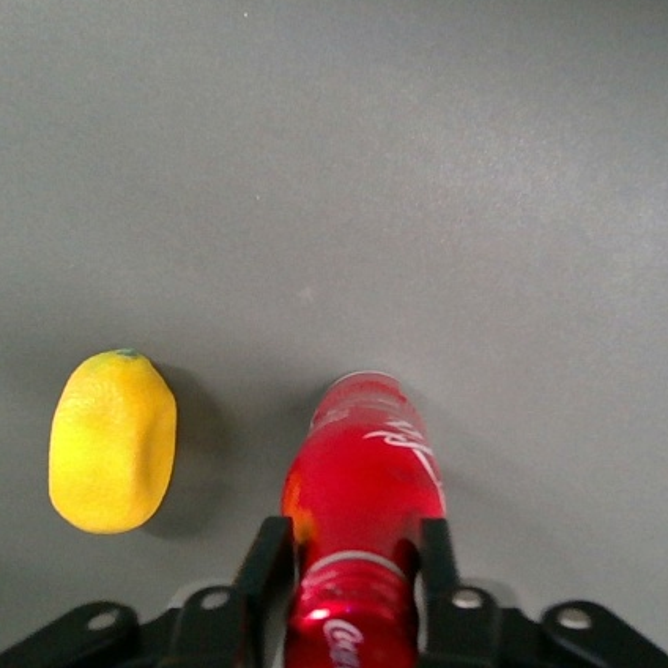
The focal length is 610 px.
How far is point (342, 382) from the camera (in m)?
0.272
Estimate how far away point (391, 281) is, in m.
0.277
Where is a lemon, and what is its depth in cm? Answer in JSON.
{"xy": [115, 413], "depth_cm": 23.5}
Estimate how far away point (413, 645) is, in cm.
11.7
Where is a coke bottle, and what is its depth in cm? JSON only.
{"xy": [361, 490], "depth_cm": 15.1}
